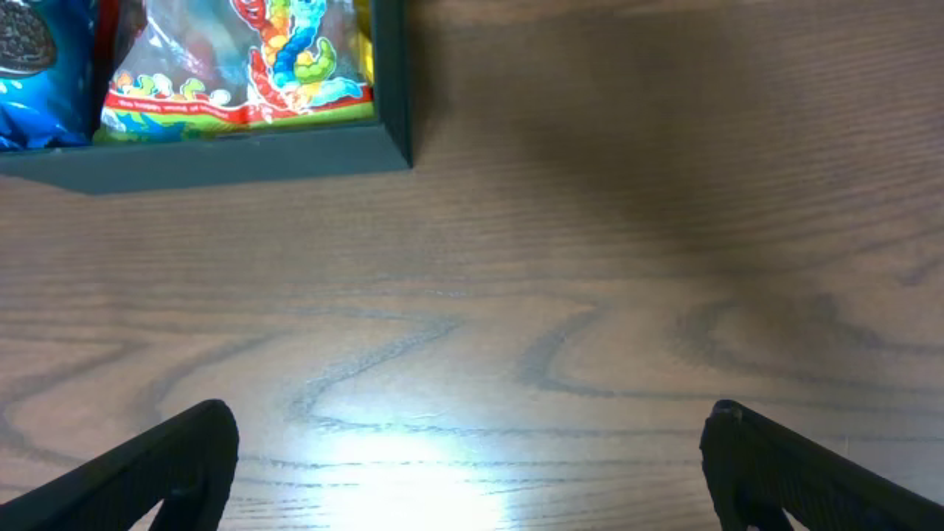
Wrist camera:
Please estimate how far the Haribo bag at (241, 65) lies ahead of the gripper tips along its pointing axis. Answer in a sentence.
Only counting the approach direction, the Haribo bag at (241, 65) is forward of the fingertip plane by 17 centimeters.
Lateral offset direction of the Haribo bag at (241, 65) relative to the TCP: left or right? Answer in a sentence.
The Haribo bag at (241, 65) is positioned to the gripper's left.
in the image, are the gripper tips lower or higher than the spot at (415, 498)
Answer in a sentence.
In the image, the gripper tips appear higher than the spot at (415, 498).
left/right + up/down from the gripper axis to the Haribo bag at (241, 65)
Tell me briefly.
Go 11 centimeters left and 6 centimeters up.
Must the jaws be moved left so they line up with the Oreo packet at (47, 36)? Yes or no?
Yes
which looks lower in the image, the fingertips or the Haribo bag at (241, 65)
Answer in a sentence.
The fingertips are lower in the image.
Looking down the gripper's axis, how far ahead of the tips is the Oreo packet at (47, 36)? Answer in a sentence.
The Oreo packet at (47, 36) lies ahead of the gripper tips, along the gripper axis, by 17 centimeters.
